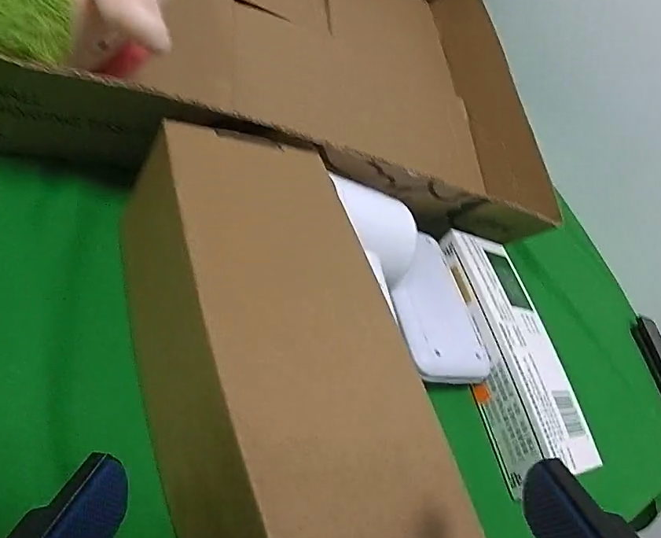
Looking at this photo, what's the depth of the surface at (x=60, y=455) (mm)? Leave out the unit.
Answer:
140
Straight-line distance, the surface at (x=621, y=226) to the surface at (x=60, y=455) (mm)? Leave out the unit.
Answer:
863
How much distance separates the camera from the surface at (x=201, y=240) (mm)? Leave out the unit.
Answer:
157
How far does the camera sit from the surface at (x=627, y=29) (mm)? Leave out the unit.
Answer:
732
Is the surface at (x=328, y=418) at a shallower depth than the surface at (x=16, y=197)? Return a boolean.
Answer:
True
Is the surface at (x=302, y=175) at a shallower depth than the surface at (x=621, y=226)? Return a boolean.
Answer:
True
